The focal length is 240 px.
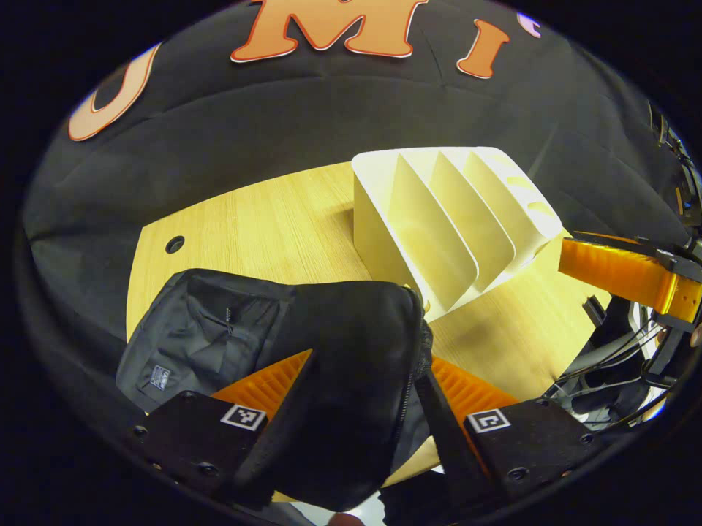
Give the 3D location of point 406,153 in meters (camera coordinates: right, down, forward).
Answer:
(0.084, -0.197, 0.324)

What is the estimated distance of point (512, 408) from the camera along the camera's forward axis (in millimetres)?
58

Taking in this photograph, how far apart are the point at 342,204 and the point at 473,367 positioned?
432mm

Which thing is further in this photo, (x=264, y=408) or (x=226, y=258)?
(x=226, y=258)

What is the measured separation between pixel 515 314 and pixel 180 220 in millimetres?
792

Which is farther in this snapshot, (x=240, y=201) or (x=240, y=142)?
(x=240, y=201)

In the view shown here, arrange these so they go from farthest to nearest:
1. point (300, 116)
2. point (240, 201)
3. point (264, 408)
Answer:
point (240, 201)
point (300, 116)
point (264, 408)

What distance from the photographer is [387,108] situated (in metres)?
0.46

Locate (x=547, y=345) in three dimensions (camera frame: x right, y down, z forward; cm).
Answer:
(35.0, 16.9, 28.3)

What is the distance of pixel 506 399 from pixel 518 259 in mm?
347

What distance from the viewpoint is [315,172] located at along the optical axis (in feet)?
1.90

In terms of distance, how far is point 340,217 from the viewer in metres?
0.47

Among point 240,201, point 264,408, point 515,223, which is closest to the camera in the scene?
point 264,408

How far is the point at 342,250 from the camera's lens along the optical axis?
0.42 metres

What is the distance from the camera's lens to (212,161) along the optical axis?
428 millimetres

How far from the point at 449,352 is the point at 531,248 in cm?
23.5

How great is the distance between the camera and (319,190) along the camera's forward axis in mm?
532

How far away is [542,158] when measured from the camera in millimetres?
626

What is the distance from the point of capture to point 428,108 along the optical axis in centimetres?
47.5

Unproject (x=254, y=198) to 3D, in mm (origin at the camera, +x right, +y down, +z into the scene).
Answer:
(-239, -180, 521)

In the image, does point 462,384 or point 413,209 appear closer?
point 462,384

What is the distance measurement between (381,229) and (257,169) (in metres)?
0.43

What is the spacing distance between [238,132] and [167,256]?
353mm
